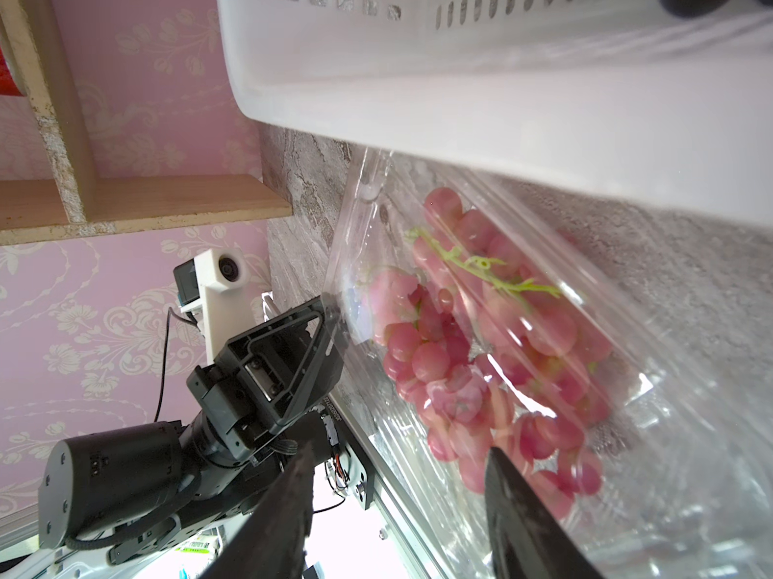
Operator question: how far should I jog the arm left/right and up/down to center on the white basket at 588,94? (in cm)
2.3 cm right, 8.9 cm up
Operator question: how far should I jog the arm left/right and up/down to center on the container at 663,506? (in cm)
11.3 cm right, 5.4 cm down
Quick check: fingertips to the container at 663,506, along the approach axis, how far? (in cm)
2.3 cm
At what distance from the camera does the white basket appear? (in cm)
4.0 cm
